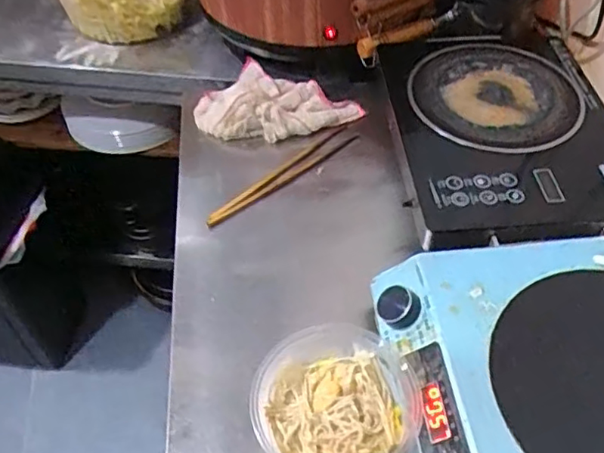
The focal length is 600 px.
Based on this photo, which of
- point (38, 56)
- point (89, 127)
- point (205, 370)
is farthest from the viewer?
point (89, 127)

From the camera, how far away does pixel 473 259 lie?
2.023ft

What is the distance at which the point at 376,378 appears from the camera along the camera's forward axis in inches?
21.83

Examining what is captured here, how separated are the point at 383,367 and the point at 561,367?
0.16 metres

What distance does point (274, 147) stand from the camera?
0.83 meters

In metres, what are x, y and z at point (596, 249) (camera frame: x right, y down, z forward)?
(0.312, 0.024, 0.620)

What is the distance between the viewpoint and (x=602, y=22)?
82.7cm

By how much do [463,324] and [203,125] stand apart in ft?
1.58

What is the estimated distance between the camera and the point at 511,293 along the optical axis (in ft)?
1.93

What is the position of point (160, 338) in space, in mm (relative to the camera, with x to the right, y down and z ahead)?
(-353, 280, 1496)

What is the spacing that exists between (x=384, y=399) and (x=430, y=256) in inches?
6.29

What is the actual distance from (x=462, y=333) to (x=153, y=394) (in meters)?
1.11

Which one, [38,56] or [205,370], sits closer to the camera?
[205,370]

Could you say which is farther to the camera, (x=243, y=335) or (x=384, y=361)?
(x=243, y=335)

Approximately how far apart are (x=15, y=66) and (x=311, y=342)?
810 millimetres

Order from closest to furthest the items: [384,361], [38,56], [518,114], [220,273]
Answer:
[384,361] → [220,273] → [518,114] → [38,56]

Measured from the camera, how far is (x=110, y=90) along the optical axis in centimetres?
107.2

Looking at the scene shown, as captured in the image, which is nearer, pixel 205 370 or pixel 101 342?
pixel 205 370

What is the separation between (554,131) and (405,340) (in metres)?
0.36

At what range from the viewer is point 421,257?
621 mm

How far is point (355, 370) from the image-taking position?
21.83 inches

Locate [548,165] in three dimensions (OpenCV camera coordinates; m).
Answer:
(0.306, -0.075, 0.734)

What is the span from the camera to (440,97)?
31.13 inches
